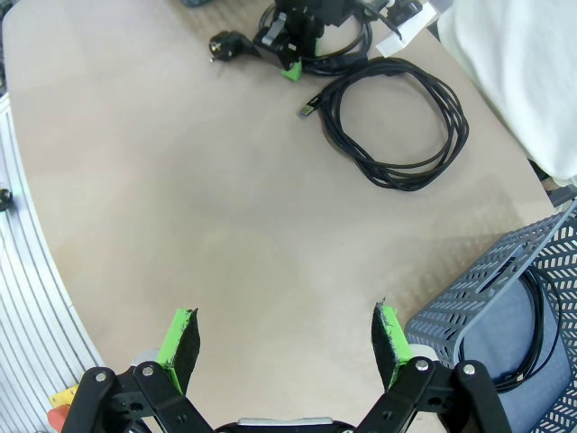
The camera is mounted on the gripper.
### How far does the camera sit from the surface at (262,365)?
The camera is 0.313 metres from the surface at (262,365).

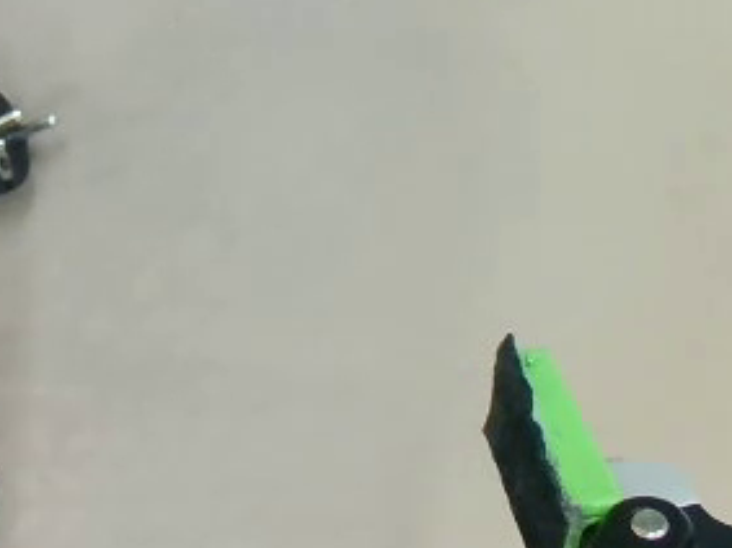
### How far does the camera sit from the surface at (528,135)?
The camera is 0.326 metres from the surface at (528,135).

